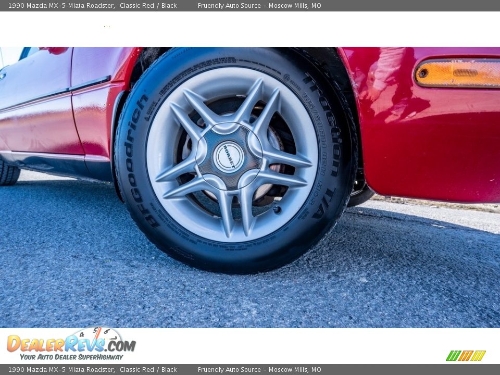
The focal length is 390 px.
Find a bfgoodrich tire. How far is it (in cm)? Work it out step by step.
Location: (235, 156)
Opposite edges: (116, 148), (356, 164)
Span in pixels = sqrt((356 - 116)^2 + (164 - 148)^2) = 241 px
Physical span: about 57.4 cm
Depth = focal length * physical span / span in pixels = 390 * 57.4 / 241 = 92.9 cm
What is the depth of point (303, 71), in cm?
88.2
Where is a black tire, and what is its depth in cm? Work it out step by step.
Location: (319, 196)
Opposite edges: (114, 154), (356, 160)
Span in pixels = sqrt((356 - 114)^2 + (160 - 154)^2) = 242 px
Physical span: about 56.5 cm
Depth = focal length * physical span / span in pixels = 390 * 56.5 / 242 = 91.1 cm
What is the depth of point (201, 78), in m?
0.927
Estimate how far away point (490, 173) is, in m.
0.800
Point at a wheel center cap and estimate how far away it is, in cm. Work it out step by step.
Location: (228, 157)
Opposite edges: (222, 171), (235, 142)
Span in pixels = sqrt((235 - 222)^2 + (171 - 142)^2) = 32 px
Physical span: about 7.5 cm
Depth = focal length * physical span / span in pixels = 390 * 7.5 / 32 = 91.4 cm
